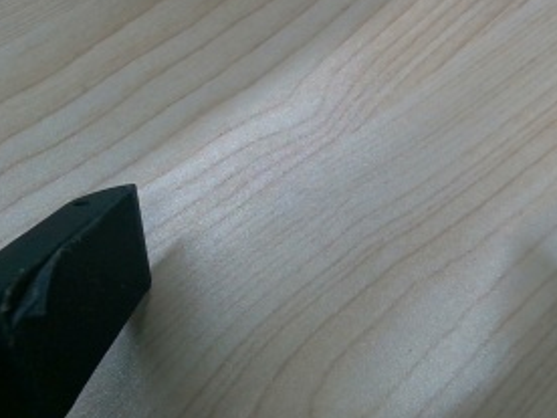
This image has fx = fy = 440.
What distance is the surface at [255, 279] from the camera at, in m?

0.094 m

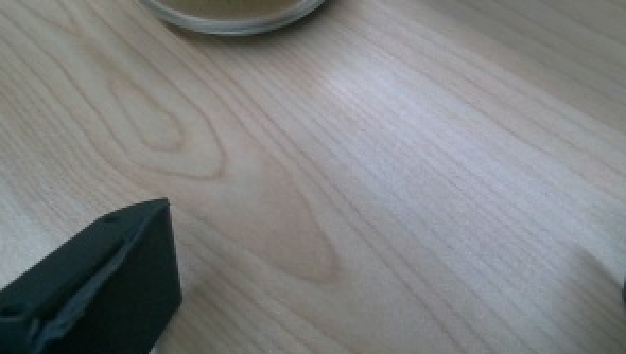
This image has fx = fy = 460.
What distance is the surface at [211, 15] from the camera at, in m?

0.123 m

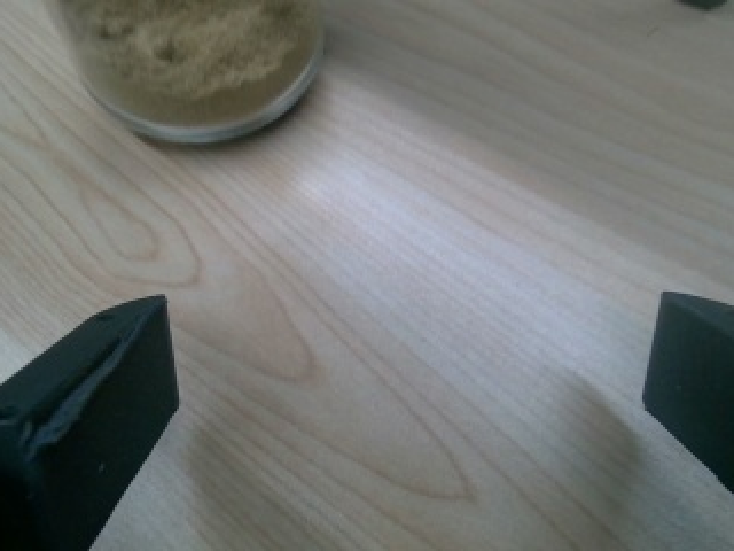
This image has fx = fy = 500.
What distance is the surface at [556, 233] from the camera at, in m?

0.127 m

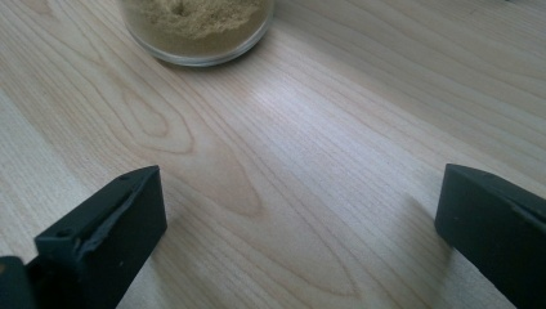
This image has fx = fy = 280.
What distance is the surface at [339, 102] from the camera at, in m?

0.122 m

